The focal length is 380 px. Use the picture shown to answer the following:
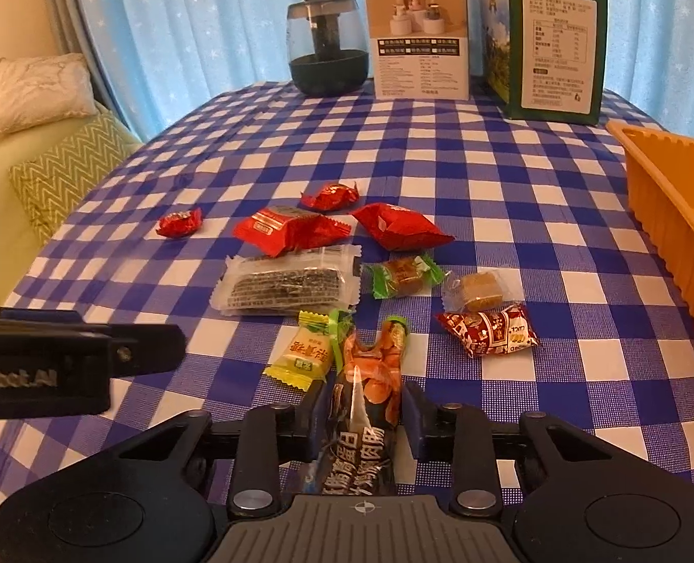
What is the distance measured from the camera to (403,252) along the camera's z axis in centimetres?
24.7

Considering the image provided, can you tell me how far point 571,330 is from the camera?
0.18 metres

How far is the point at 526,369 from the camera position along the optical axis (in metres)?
0.17

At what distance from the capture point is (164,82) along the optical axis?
1.04m

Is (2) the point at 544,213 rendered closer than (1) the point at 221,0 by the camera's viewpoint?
Yes

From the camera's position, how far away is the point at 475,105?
1.459 feet

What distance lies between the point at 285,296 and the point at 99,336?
0.13m

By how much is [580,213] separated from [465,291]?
14.5 centimetres

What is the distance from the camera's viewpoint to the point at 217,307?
21.5 centimetres

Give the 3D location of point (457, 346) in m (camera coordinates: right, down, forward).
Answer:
(0.057, 0.033, 0.191)

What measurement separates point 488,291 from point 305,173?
0.22 m

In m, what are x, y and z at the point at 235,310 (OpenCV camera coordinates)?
(-0.069, 0.018, 0.228)

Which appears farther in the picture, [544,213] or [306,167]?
[306,167]

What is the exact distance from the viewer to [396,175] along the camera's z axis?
0.32 meters

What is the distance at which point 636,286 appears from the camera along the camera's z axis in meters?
0.20

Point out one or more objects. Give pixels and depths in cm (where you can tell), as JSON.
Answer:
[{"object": "long dark sausage packet", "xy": [365, 435], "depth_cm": 12.4}, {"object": "red-and-white candy", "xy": [488, 333], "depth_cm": 17.5}, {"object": "yellow candy", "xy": [302, 351], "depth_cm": 18.9}, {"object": "dark glass jar", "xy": [327, 47]}, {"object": "dark bar", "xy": [289, 286], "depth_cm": 21.2}, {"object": "blue-checked tablecloth", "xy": [493, 159], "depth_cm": 32.6}]

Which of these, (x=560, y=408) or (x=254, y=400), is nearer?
(x=560, y=408)

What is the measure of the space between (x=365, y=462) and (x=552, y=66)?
44.9 cm
